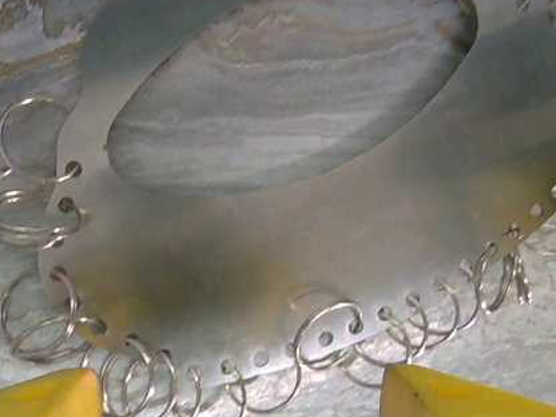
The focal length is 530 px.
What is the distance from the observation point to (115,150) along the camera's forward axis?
0.465ft

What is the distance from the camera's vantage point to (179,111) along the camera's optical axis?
0.478 feet

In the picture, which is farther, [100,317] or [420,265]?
[420,265]

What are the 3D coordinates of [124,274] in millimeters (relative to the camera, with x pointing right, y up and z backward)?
(-43, -19, -145)

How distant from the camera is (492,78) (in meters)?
0.17

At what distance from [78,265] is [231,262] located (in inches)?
1.70

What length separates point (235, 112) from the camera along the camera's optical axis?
0.492 ft

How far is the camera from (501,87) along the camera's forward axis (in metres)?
0.17

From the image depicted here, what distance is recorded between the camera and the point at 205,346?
0.500 feet

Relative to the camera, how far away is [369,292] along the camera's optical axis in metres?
0.16

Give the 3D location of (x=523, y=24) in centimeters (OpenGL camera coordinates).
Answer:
(7.7, 5.8, -17.0)

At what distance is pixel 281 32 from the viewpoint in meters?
0.15

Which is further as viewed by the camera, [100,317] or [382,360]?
[382,360]

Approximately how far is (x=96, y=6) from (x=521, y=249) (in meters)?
0.15

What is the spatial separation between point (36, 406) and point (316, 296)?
0.322 feet

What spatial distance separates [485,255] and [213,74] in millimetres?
101
